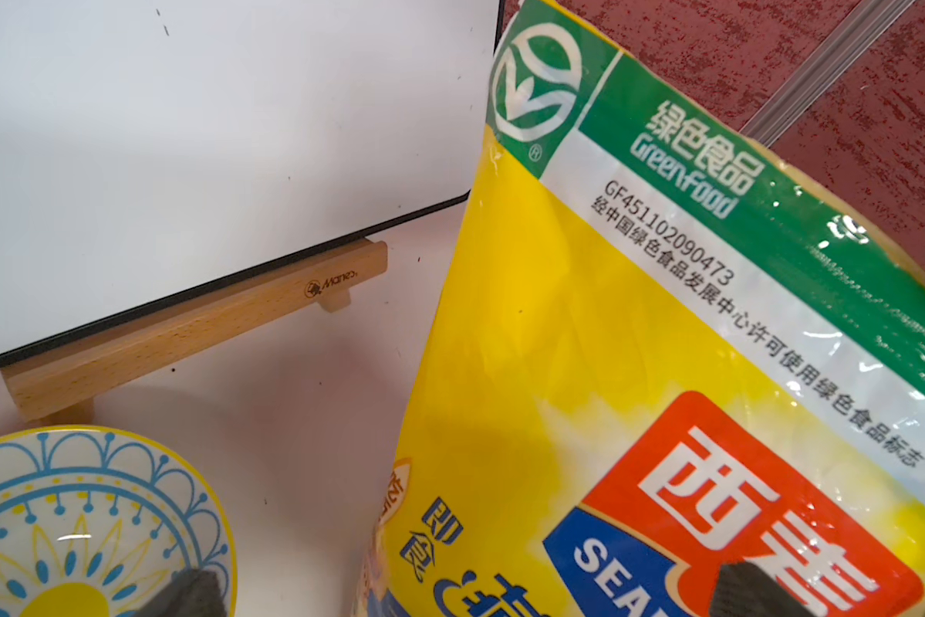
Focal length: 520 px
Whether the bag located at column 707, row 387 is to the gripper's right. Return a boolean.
true
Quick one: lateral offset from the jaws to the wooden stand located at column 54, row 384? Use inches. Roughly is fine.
For the wooden stand located at column 54, row 384: 7 inches left.
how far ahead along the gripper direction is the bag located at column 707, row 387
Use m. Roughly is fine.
Around 0.04 meters forward.
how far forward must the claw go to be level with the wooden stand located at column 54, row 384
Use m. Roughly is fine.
Roughly 0.11 meters ahead of the tips.
